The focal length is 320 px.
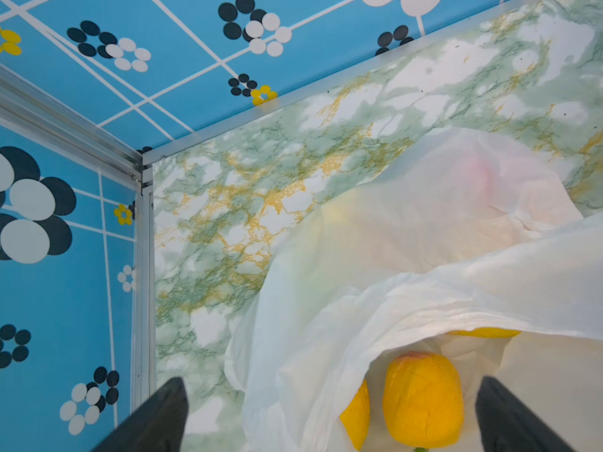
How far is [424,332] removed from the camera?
0.157 m

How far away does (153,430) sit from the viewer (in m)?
0.081

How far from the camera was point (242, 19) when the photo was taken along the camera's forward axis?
1.178 ft

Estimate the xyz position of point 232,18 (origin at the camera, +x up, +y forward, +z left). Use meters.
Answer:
(0.219, 0.356, 0.076)

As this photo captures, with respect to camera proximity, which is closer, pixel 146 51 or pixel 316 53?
pixel 146 51

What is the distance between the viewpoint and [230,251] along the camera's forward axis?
397 millimetres

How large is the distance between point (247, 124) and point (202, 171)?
8.6 centimetres

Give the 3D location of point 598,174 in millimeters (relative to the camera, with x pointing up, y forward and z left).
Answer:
(45, 275, -282)

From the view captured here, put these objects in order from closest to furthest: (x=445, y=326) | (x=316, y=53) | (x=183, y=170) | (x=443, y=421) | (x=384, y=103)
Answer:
1. (x=445, y=326)
2. (x=443, y=421)
3. (x=384, y=103)
4. (x=316, y=53)
5. (x=183, y=170)

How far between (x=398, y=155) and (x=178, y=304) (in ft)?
1.014

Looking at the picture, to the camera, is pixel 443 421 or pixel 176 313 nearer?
pixel 443 421

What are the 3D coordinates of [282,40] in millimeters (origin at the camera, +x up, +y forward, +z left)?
(216, 388, 22)

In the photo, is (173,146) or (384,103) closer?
(384,103)

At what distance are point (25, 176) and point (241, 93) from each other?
269 millimetres

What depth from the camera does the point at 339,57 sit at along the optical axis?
42.3cm

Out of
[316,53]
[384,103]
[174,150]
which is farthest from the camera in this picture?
[174,150]

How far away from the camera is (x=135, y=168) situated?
0.513 m

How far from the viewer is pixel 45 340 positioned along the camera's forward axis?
0.371 m

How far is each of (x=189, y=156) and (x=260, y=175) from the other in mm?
122

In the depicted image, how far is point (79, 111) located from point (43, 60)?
7.4cm

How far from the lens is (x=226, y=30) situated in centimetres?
36.7

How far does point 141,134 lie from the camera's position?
48.8 centimetres

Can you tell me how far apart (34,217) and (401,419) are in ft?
1.421
